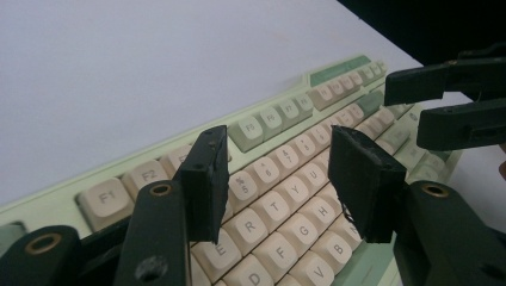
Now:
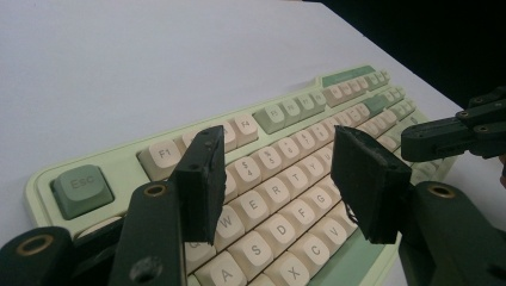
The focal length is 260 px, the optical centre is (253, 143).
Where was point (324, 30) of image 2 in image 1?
[315, 15]
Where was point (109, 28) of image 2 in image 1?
[63, 27]
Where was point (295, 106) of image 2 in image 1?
[276, 116]
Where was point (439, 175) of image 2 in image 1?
[441, 182]
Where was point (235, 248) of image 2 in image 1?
out of view
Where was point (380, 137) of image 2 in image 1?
[376, 141]
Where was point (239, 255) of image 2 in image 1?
out of view
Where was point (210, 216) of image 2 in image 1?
on the gripper
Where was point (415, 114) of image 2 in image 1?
[415, 110]
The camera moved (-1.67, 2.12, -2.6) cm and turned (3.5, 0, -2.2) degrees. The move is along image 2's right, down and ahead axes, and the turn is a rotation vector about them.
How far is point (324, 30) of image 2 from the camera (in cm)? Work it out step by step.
Same point in image 1: (315, 15)
Lens distortion: small
With the camera's turn undone = (315, 15) rotated by (-3.5, 0, 2.2) degrees = (318, 37)
Parallax in y = 37 - 30 = 7 px, too small to triangulate
Depth by eye ≈ 45.5 cm
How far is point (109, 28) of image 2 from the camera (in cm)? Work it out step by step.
Same point in image 1: (63, 27)
Lens distortion: small
With the camera's turn undone = (63, 27) rotated by (-3.5, 0, 2.2) degrees = (72, 39)
Parallax in x = 72 - 109 = -37 px
Pixels from centre = 72 - 253 = -181 px
Depth = (focal length × move right - pixels from centre × move ahead) / parallax = (260 × (-1.67) - (-181) × (-2.6)) / (-37) = (-434.2 - 470.6) / (-37) = -904.8 / (-37) = 24.5 cm
